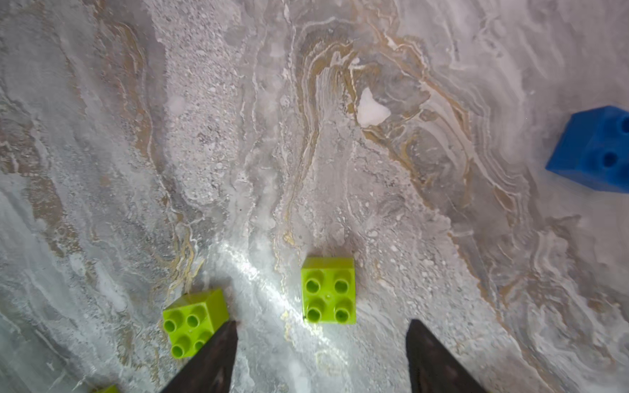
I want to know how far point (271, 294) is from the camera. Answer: approx. 16.7 cm
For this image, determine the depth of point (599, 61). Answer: approx. 12.9 cm
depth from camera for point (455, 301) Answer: approx. 15.2 cm
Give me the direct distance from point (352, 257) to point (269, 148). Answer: approx. 8.5 cm
